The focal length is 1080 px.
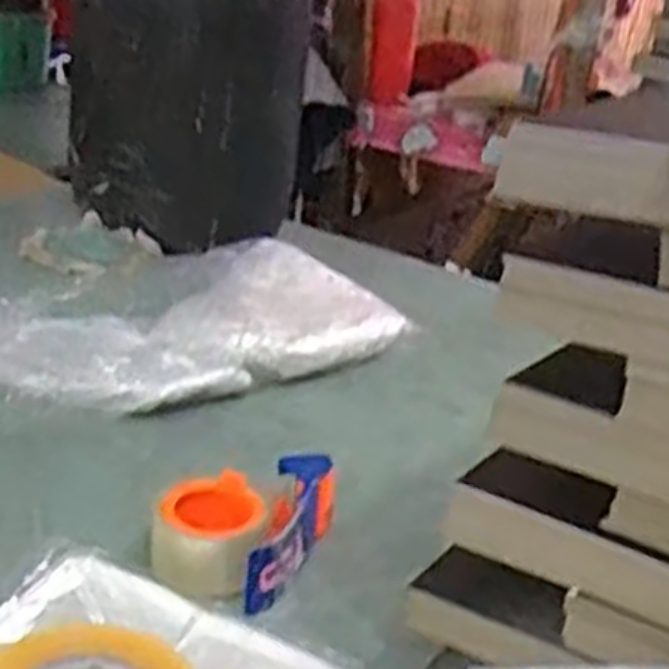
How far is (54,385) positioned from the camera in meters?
0.98

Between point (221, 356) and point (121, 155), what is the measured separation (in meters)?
0.56

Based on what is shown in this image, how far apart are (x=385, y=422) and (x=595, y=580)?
466 millimetres

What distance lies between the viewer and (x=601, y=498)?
0.60 metres

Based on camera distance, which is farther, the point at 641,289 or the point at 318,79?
the point at 318,79

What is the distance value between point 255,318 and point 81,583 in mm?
455

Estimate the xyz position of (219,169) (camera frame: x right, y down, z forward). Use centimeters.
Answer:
(-15.6, -22.4, 146.8)

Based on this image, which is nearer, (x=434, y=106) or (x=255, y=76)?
(x=255, y=76)

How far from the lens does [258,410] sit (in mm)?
1060

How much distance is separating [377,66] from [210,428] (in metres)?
1.84

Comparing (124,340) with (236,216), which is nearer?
(124,340)

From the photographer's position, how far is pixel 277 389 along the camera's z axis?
3.606 ft

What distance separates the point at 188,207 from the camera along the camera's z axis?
146.9 centimetres

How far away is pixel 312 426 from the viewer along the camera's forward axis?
1.04 m

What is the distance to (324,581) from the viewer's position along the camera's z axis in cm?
83.3

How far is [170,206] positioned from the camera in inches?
58.81

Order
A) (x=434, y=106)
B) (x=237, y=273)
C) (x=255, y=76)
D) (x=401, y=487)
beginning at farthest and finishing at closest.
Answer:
(x=434, y=106) → (x=255, y=76) → (x=237, y=273) → (x=401, y=487)

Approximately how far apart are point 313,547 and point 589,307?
37.3 centimetres

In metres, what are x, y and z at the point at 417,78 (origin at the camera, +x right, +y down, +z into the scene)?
(0.210, -0.646, 2.754)

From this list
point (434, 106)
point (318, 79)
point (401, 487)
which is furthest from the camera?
point (434, 106)

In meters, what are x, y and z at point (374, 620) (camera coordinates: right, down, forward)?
(0.030, 0.213, 0.807)

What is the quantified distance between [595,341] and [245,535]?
0.33 metres

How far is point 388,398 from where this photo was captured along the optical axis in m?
1.10
